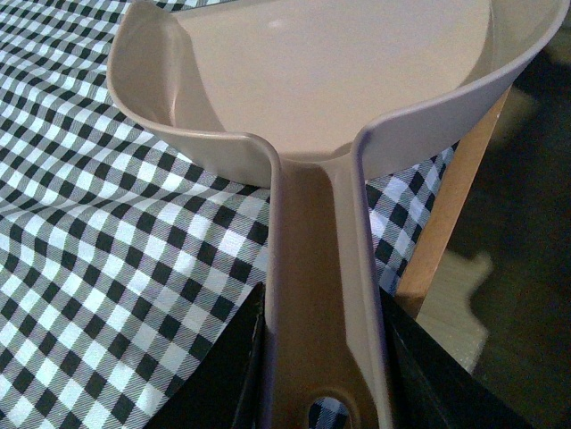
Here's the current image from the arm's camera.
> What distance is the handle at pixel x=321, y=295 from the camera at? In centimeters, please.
The depth is 9.9 centimeters.
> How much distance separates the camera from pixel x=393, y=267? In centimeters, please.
17.9 centimeters.
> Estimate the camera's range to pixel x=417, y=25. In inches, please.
The camera is 7.7 inches from pixel x=417, y=25.
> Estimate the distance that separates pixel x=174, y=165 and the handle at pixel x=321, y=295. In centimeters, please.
Around 14.6 centimeters.
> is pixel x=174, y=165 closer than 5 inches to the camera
No
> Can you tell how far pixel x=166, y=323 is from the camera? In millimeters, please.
Depth: 175 millimeters.
